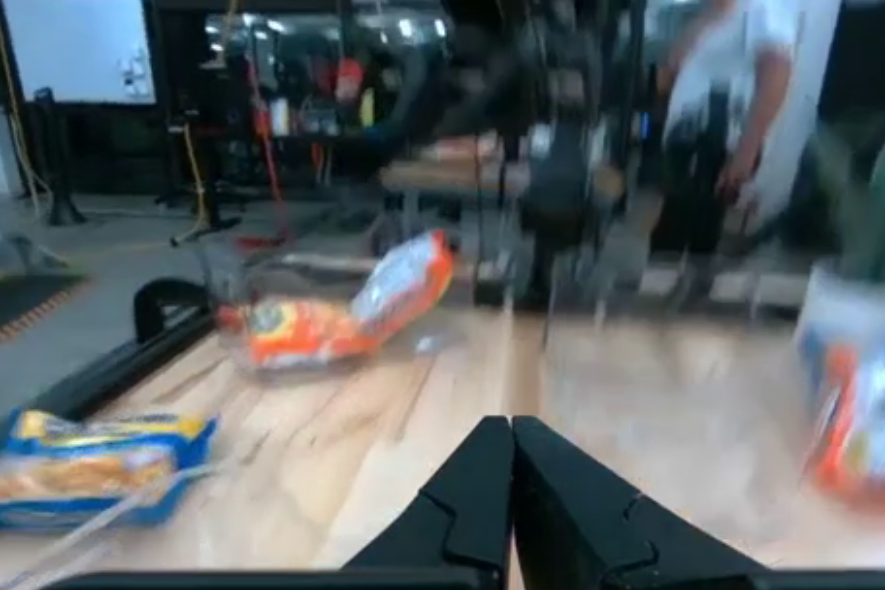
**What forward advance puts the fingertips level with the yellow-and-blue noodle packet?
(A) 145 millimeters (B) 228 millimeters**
(B)

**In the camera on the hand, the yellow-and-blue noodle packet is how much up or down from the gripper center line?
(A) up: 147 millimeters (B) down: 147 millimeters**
(B)

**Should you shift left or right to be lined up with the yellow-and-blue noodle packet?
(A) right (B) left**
(B)

